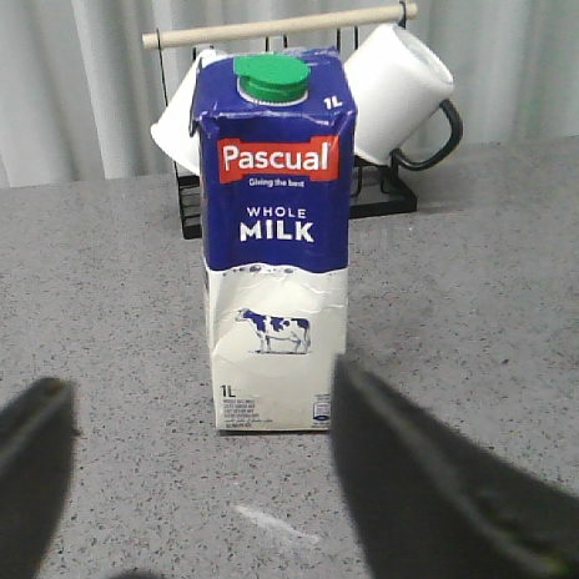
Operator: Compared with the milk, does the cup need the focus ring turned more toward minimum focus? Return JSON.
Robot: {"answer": "no"}
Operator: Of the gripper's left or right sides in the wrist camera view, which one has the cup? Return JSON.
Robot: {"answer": "right"}
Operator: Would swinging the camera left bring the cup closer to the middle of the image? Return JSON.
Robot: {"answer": "no"}
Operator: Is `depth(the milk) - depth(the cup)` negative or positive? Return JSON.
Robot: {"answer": "negative"}
